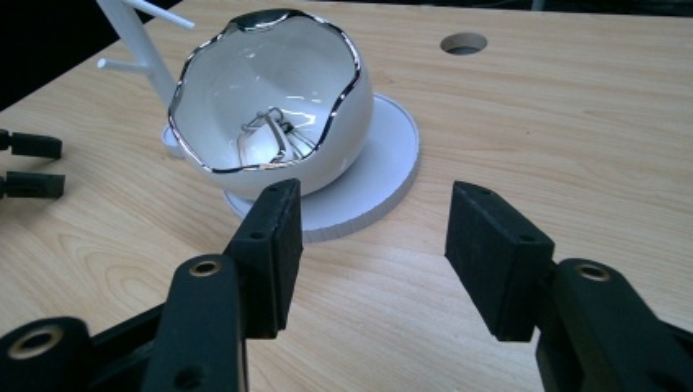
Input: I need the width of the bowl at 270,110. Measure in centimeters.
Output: Around 12.4 cm.
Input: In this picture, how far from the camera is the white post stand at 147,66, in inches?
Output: Around 11.5 in.
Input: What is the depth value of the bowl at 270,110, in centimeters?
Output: Around 29.4 cm.
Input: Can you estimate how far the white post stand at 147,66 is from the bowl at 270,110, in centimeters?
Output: Around 10.8 cm.
